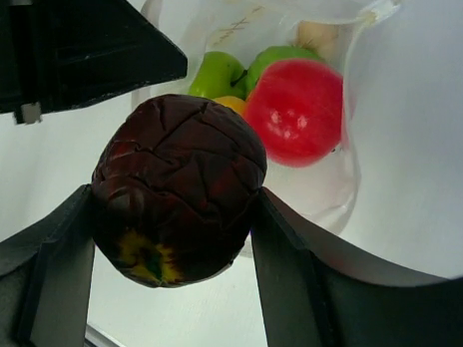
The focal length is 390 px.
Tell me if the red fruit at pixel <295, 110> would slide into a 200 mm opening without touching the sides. Yep
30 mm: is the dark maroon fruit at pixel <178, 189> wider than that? Yep
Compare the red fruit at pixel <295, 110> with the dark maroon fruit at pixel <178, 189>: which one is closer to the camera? The dark maroon fruit
